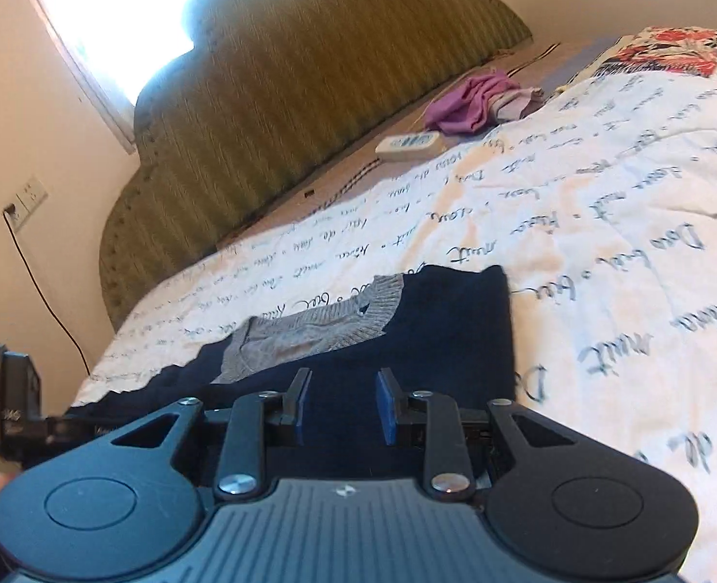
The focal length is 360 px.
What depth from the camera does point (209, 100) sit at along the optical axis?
854 millimetres

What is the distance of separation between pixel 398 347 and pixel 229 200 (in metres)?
0.867

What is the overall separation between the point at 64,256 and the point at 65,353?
0.956 feet

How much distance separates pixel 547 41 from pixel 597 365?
1677 millimetres

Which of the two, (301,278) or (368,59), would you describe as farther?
(368,59)

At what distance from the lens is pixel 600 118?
0.312m

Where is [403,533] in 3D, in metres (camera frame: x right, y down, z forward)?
(0.007, 0.036, 0.045)

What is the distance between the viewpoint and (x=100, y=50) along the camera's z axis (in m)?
0.719

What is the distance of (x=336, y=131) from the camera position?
1.050 meters

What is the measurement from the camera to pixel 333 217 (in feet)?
1.681

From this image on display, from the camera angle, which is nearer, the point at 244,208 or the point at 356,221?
the point at 356,221

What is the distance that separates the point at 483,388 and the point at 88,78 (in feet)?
4.048

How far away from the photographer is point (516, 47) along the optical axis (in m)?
1.253

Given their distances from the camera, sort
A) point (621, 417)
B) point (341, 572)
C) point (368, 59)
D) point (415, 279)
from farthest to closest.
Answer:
point (368, 59)
point (415, 279)
point (621, 417)
point (341, 572)

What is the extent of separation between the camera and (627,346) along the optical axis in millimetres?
148

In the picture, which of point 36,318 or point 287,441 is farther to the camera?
point 36,318

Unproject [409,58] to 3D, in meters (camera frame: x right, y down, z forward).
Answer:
(0.188, -0.827, 1.090)

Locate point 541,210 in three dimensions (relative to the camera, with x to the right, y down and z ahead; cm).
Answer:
(15.2, -6.7, 26.9)

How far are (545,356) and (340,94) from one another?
1.077 metres

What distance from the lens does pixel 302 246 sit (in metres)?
0.477

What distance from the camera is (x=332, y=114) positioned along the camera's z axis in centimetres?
103.0

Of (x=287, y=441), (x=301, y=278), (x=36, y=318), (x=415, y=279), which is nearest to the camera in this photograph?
(x=287, y=441)

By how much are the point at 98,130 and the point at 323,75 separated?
70.6 cm
